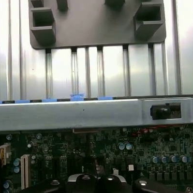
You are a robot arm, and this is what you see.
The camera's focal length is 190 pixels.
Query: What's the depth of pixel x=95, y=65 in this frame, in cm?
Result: 29.6 cm
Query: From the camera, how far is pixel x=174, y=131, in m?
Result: 0.276 m
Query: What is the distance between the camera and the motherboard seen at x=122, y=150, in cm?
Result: 26.7 cm
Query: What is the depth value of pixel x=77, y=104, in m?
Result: 0.118 m
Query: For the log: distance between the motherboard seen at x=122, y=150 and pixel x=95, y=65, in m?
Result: 0.132 m
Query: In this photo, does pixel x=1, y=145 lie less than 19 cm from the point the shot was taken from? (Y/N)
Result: N
